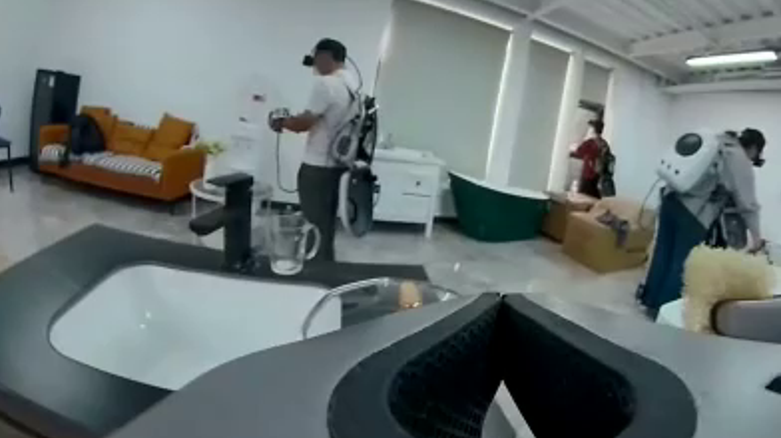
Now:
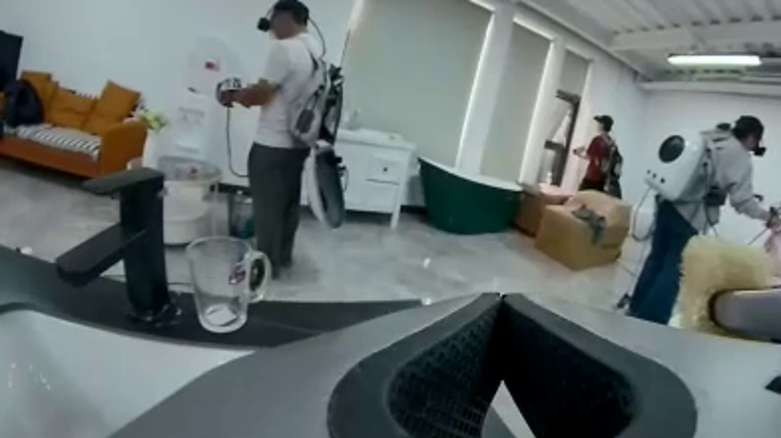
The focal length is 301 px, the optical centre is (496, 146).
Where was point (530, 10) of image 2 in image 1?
[547, 27]
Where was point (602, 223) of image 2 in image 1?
[626, 227]
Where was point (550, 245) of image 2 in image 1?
[576, 250]
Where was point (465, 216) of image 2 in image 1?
[495, 224]
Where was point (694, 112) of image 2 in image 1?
[718, 112]
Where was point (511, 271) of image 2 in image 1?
[537, 275]
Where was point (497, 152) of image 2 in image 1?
[523, 163]
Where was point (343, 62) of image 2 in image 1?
[376, 90]
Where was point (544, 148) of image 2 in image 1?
[570, 157]
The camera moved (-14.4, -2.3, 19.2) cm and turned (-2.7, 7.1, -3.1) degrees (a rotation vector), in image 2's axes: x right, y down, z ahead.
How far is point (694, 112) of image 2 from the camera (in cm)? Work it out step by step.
In image 1: (718, 112)
Lens distortion: too large to triangulate
Estimated depth ≈ 429.2 cm
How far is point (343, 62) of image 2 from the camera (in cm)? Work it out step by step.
In image 1: (376, 90)
Lens distortion: too large to triangulate
Estimated depth ≈ 274.4 cm
